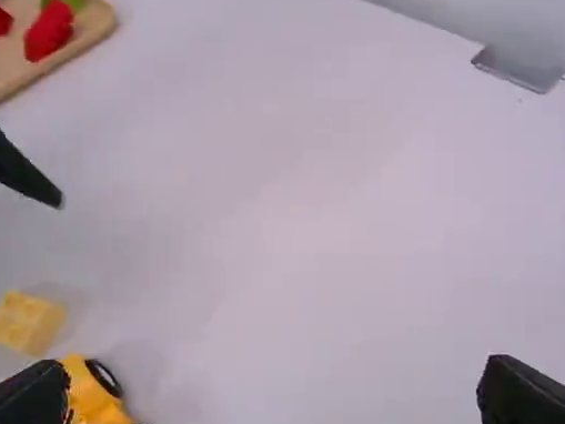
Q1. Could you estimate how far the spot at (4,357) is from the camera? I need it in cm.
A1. 26.5 cm.

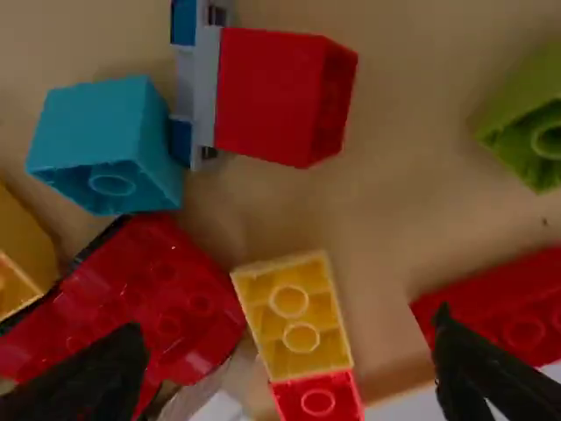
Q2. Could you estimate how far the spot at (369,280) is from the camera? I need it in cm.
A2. 13.8 cm.

